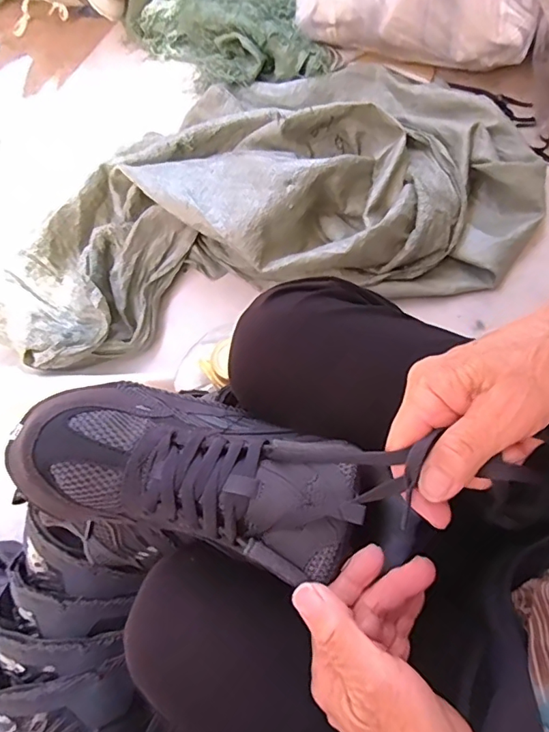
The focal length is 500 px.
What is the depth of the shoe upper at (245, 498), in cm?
30.7
